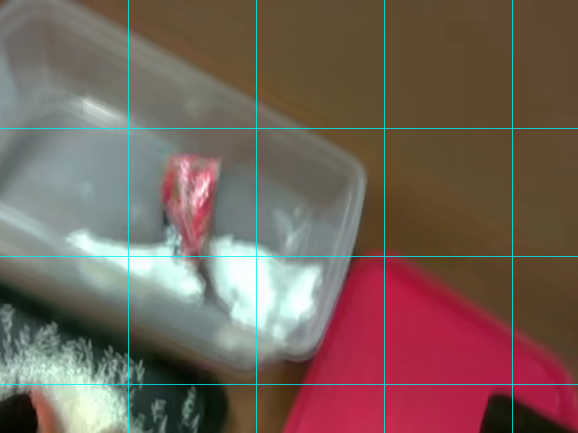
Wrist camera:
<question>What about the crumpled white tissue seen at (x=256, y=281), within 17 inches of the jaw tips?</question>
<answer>yes</answer>
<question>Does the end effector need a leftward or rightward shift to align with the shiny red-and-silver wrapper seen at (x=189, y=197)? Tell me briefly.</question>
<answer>Left, as far as I can tell.</answer>
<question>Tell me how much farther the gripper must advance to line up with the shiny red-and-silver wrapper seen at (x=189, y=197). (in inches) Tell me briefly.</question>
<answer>13.3 inches from the fingertips.</answer>
